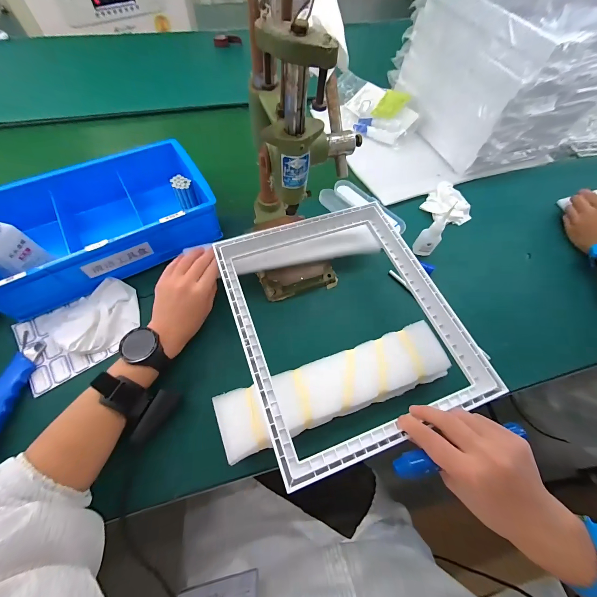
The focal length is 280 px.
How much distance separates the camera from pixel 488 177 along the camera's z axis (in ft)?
1.913

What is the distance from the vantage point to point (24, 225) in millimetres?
429

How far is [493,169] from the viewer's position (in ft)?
1.898

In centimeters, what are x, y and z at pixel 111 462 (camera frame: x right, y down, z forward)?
(-22.2, 19.5, 32.9)

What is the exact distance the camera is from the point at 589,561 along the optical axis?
9.25 inches

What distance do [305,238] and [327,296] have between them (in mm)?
109

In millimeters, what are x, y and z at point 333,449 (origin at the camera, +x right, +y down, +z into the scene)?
(39, 166, 307)

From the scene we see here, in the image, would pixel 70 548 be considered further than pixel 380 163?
No

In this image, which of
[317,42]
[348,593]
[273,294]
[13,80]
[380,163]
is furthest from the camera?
[13,80]

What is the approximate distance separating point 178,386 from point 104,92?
150.5cm

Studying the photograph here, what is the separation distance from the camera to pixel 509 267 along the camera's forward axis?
0.560 m

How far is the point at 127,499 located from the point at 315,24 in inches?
22.75

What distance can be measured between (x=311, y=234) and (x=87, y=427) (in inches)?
15.06

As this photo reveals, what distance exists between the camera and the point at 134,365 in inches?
13.98

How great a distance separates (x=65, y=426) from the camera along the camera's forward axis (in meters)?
0.303

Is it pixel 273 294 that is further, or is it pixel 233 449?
pixel 273 294

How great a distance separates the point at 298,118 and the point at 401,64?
60.3 centimetres

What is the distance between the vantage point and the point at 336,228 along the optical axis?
0.455 meters

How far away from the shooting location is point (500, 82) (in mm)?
504

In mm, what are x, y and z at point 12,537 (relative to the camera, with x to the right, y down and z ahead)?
(-226, 189, 219)

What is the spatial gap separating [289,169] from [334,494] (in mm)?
510

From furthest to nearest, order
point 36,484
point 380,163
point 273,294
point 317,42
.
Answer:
point 380,163 → point 273,294 → point 36,484 → point 317,42
